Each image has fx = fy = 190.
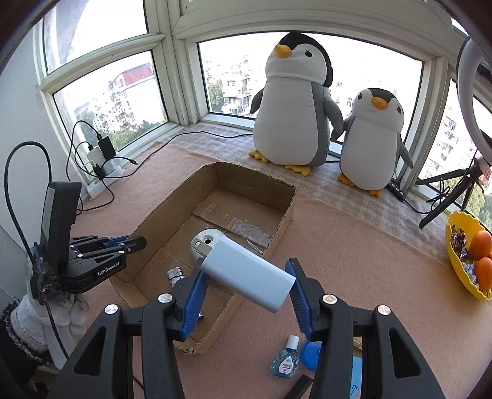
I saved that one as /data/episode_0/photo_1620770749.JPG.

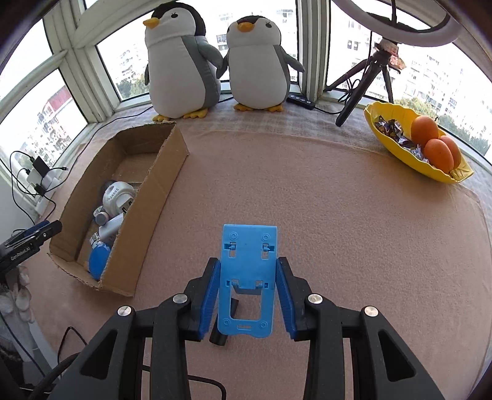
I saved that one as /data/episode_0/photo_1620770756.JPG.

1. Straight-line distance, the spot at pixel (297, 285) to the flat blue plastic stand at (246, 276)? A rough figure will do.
4 cm.
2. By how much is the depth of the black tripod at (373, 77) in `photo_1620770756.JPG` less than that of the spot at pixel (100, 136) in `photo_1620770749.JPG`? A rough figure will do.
14 cm.
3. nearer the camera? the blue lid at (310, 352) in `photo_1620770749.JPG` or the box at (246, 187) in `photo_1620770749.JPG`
The blue lid.
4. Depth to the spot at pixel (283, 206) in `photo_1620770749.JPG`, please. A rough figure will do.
31 cm.
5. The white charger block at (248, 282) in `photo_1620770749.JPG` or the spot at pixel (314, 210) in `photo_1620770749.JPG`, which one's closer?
The white charger block at (248, 282) in `photo_1620770749.JPG`.
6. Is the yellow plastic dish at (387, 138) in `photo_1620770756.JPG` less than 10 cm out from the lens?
No.
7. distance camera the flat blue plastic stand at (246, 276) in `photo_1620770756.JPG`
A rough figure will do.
12 cm.
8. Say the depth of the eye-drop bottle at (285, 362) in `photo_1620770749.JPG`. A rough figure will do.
16 cm.
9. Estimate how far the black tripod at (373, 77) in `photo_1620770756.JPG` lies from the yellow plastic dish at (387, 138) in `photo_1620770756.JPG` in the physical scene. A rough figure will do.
13 cm.
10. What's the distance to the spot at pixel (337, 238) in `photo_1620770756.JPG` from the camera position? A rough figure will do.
20 cm.
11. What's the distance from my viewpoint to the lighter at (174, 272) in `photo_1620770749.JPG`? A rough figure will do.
24 cm.
